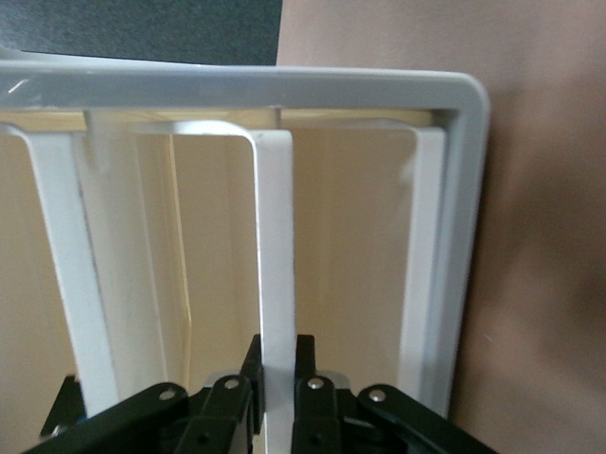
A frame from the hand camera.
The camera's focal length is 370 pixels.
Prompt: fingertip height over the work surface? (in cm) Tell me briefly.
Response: The fingertips are 8.4 cm off the work surface.

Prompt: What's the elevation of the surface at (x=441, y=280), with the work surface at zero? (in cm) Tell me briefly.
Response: Measured up from the work surface, the surface at (x=441, y=280) is at 1.8 cm.

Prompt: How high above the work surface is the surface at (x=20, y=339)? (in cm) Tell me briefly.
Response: Measured up from the work surface, the surface at (x=20, y=339) is at 22.4 cm.

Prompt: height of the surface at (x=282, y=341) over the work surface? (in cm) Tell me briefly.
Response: Relative to the work surface, the height of the surface at (x=282, y=341) is 9.0 cm.

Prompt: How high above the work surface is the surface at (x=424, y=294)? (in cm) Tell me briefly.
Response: Measured up from the work surface, the surface at (x=424, y=294) is at 2.3 cm.

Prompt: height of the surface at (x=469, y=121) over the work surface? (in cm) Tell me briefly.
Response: Relative to the work surface, the height of the surface at (x=469, y=121) is 1.8 cm.

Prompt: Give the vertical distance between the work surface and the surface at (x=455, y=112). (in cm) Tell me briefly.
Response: The surface at (x=455, y=112) is 2.3 cm above the work surface.

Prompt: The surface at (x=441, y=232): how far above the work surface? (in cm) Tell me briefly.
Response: Relative to the work surface, the height of the surface at (x=441, y=232) is 2.0 cm.

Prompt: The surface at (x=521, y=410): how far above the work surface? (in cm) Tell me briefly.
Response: Relative to the work surface, the height of the surface at (x=521, y=410) is 0.0 cm.

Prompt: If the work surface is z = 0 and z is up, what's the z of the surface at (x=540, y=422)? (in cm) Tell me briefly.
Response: The surface at (x=540, y=422) is 0.0 cm above the work surface.

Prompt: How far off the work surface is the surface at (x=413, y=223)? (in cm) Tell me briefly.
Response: Relative to the work surface, the height of the surface at (x=413, y=223) is 3.0 cm.

